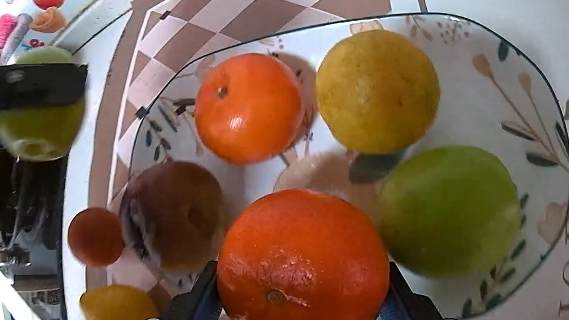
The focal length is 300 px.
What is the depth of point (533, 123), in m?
0.112
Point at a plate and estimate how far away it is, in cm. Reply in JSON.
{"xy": [538, 90], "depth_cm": 10.6}
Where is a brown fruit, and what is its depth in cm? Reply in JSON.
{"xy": [173, 215], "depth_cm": 13.4}
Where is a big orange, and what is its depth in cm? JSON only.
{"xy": [303, 275], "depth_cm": 8.4}
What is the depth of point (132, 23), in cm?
28.3
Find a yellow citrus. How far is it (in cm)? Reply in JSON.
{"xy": [377, 92], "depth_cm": 10.9}
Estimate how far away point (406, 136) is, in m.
0.119
